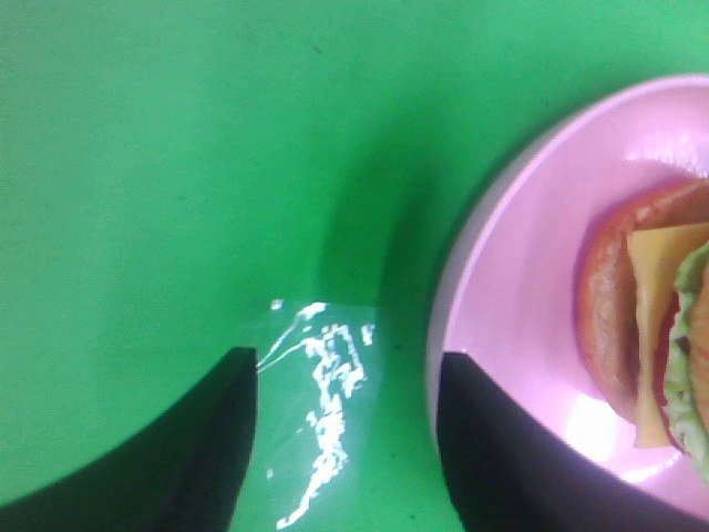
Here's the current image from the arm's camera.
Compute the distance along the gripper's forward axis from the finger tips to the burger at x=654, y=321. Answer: 4.9 cm
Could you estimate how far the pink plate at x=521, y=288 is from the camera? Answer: 19.6 cm
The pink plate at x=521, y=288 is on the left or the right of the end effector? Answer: Right
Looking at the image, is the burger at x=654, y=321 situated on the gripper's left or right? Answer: Right
